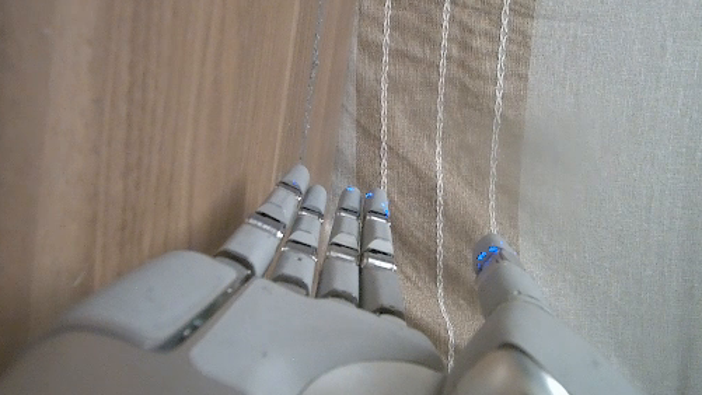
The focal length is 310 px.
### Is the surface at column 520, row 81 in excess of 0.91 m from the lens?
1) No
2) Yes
1

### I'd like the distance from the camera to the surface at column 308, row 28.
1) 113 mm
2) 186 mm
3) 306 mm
3

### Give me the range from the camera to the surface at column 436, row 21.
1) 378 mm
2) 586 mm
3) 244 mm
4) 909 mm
2

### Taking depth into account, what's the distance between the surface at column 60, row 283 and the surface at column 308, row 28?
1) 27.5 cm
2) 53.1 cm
1

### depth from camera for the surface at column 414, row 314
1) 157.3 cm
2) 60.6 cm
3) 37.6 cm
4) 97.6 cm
2

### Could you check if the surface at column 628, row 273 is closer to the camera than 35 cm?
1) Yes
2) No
2

